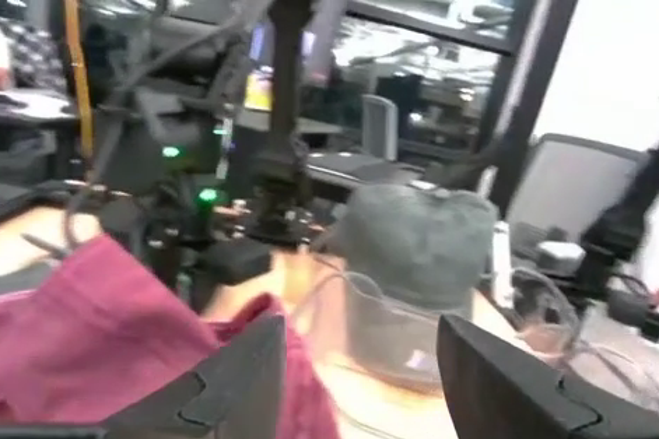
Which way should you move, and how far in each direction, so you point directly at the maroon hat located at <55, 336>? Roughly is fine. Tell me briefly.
Move 142mm to the left and 57mm down.
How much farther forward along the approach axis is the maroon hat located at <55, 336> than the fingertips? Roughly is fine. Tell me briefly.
Estimated 96mm.
